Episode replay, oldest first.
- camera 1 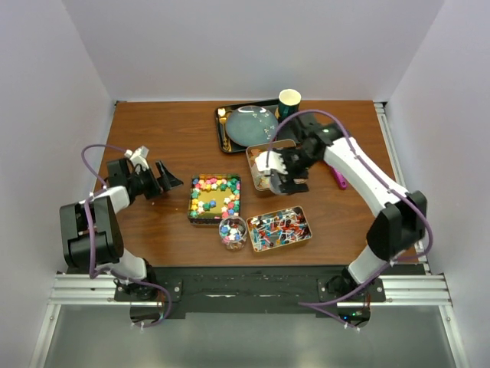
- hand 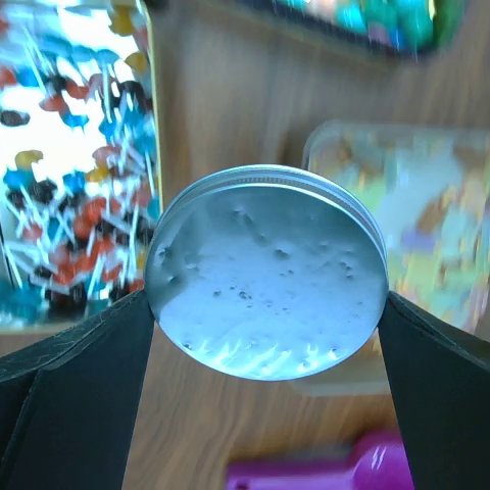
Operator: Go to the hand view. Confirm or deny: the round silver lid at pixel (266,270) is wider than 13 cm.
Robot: No
